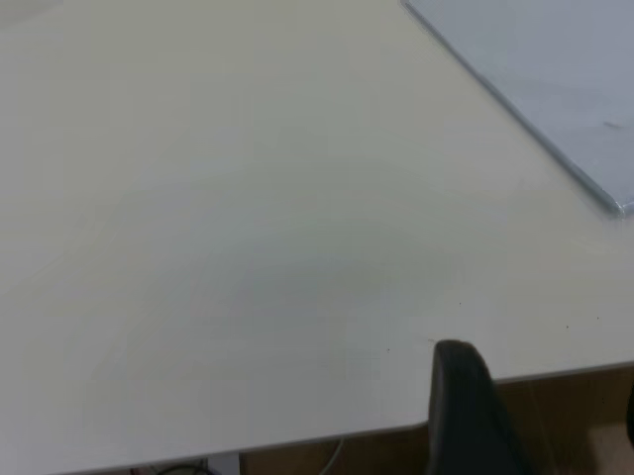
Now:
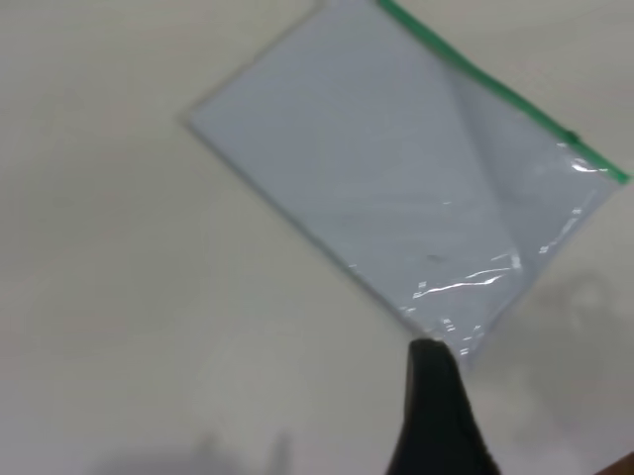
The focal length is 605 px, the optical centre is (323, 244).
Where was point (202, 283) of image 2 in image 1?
[393, 112]
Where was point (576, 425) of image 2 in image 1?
out of view
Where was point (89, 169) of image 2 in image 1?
[324, 23]
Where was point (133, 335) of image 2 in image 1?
[332, 138]
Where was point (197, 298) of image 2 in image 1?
[387, 121]
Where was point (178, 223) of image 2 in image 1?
[383, 67]
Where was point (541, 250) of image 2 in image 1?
out of view
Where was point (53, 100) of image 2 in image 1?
out of view
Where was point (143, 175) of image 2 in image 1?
[363, 31]
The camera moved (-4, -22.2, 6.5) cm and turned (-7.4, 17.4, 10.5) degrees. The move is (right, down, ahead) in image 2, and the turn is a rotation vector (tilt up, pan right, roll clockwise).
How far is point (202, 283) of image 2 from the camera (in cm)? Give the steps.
In image 1: (393, 112)
Lens distortion: small
With the camera's turn undone = (393, 112) rotated by (7.4, -17.4, -10.5) degrees = (173, 30)
Shift in y = 30 − 283 = -253 px
Pixels from centre = 30 − 244 = -214 px
Depth = (focal length × move down − pixels from centre × move ahead) / shift = (605 × (-22.2) − (-214) × 6.5) / (-253) = (-13431 − (-1391)) / (-253) = -12040 / (-253) = 47.6 cm
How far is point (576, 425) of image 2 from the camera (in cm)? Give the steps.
In image 1: out of view, so can't triangulate
Estimated depth ≈ 48.1 cm
